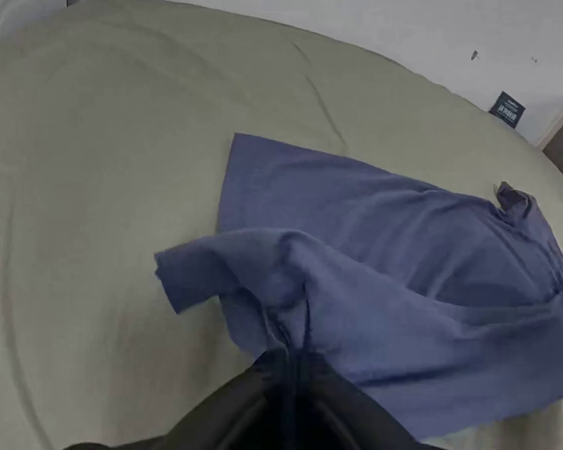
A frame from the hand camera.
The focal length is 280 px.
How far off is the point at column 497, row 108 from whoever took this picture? 95.3 centimeters
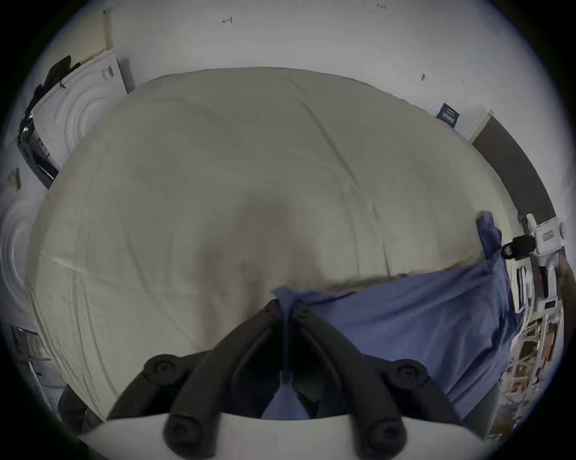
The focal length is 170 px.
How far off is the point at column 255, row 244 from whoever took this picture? 14.7 centimeters
